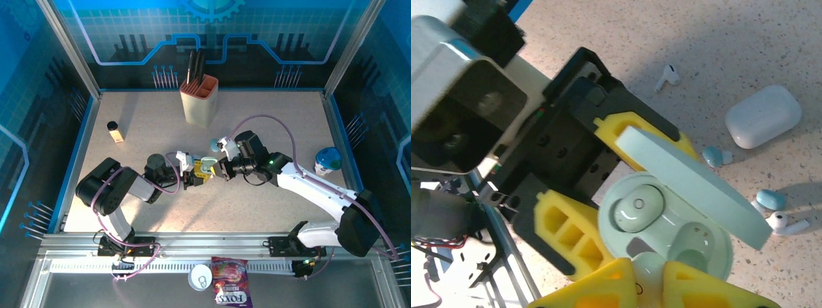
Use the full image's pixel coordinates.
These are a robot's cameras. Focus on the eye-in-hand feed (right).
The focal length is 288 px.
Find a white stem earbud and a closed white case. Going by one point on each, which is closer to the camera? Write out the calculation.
White stem earbud: at (667, 75), depth: about 31.3 cm
Closed white case: at (763, 116), depth: about 24.3 cm
Depths: 24.3 < 31.3
Closer to the camera: closed white case
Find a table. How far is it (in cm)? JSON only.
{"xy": [821, 35], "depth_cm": 26.1}
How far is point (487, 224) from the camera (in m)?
0.39
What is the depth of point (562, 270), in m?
0.12
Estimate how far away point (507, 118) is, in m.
0.11
